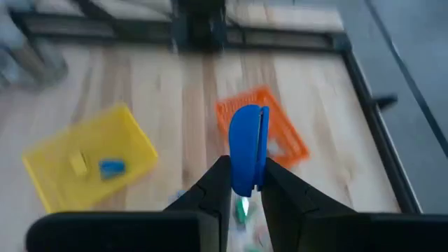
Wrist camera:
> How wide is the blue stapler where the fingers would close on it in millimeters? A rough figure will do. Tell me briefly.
The true width of the blue stapler is 16 millimeters.
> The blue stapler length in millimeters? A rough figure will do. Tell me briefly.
The length of the blue stapler is about 39 millimeters.
